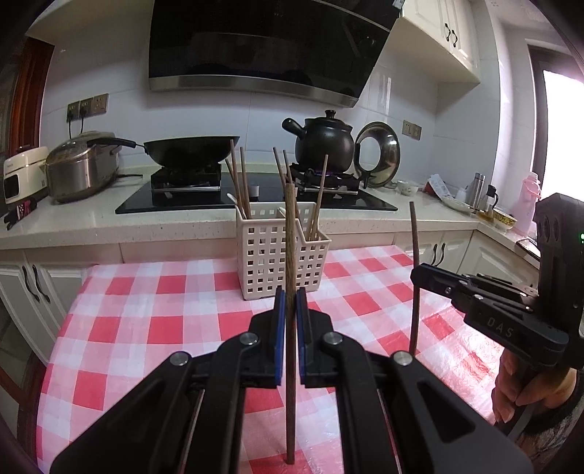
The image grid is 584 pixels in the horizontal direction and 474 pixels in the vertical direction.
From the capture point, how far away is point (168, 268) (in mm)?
418

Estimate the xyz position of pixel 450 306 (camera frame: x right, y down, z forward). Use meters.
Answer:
(0.348, 0.145, 0.387)

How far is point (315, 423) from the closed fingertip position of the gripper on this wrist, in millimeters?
180

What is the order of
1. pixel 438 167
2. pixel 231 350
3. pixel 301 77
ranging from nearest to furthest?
1. pixel 231 350
2. pixel 301 77
3. pixel 438 167

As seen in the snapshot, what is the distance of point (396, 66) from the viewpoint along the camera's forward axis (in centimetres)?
91.9

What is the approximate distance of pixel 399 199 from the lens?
0.862 m

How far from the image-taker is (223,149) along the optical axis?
0.581 meters

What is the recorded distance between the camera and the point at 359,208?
24.20 inches

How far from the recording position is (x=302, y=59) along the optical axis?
0.667 m

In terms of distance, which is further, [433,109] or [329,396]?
[433,109]

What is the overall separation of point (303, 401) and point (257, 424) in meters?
0.062

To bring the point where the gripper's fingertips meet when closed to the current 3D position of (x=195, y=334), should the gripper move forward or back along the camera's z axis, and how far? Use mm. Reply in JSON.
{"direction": "forward", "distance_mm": 156}

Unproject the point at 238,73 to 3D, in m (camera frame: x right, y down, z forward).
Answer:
(-0.203, -0.640, 0.673)

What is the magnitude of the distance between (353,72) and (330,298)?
912mm

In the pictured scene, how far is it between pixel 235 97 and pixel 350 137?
1.741 ft

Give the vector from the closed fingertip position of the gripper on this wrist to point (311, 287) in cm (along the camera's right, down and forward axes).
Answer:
(3.8, 5.3, 27.7)

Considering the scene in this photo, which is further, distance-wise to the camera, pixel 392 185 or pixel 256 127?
pixel 392 185

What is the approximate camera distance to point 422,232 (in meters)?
0.682

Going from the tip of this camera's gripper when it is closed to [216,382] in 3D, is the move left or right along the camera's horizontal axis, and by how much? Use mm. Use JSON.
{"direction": "left", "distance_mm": 23}

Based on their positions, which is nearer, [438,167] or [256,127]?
[256,127]

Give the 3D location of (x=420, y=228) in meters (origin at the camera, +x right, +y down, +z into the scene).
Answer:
(0.412, -0.039, 0.635)

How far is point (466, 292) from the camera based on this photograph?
123mm

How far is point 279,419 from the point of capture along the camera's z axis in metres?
0.190

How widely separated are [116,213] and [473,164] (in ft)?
5.342

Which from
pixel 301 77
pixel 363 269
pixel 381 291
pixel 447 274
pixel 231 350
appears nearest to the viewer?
pixel 231 350

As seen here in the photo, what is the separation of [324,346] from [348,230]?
1.586 ft

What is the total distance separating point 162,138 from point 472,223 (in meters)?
1.417
